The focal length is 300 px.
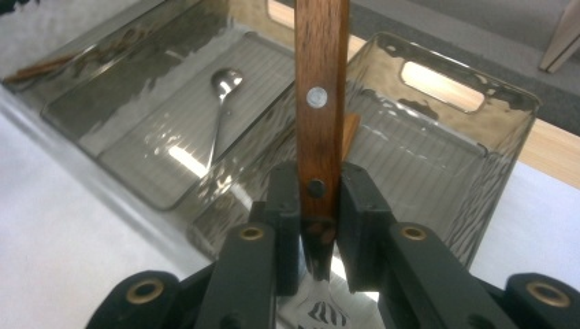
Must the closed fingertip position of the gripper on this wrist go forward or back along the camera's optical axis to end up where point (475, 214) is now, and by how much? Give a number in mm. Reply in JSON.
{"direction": "forward", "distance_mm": 112}

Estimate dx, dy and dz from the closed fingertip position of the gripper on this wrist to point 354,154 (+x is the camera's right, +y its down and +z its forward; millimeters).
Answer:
(60, -17, 199)

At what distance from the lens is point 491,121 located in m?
0.29

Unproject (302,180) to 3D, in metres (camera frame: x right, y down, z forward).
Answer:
(0.004, 0.005, 0.092)

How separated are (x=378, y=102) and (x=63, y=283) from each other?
0.35 metres

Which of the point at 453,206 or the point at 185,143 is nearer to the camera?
the point at 453,206

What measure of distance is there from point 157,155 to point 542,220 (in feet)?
1.25

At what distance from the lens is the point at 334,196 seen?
0.302 ft

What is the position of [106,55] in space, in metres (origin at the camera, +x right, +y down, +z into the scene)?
(-0.181, -0.107, 0.291)

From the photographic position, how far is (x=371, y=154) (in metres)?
0.31

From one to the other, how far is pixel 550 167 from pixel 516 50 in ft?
4.79

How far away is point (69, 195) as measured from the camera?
28.7 centimetres

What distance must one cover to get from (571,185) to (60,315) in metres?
0.48

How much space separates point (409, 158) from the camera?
12.23 inches

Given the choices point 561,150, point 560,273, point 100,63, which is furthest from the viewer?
point 561,150

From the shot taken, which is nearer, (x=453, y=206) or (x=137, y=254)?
(x=137, y=254)

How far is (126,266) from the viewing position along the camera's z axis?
25.4 centimetres

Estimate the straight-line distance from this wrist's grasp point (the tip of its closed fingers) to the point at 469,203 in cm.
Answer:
21.0

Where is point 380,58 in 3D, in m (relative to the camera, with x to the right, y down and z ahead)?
(0.097, -0.112, 0.314)

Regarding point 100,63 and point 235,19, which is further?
point 235,19

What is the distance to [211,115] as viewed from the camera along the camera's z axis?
335 millimetres

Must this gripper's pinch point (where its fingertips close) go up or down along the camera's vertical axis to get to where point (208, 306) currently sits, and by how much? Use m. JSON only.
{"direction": "down", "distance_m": 0.017}

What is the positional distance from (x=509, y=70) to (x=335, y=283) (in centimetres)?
154.1

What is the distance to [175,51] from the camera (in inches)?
13.22

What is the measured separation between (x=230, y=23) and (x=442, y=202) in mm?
338

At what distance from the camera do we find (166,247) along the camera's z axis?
263 mm

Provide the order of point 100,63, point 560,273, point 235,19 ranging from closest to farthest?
point 560,273 < point 100,63 < point 235,19
